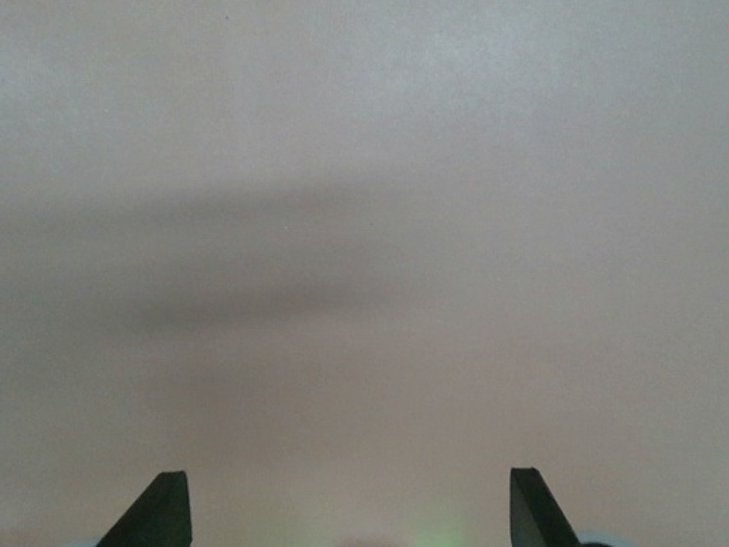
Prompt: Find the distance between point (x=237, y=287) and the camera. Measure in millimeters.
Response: 622 millimeters

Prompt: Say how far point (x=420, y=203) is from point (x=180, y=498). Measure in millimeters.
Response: 474 millimeters

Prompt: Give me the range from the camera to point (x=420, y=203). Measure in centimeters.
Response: 59 centimeters

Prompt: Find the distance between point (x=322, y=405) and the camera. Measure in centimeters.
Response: 66 centimeters

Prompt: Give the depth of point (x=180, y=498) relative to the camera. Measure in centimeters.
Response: 15 centimeters

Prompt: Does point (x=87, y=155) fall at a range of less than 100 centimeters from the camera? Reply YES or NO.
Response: YES

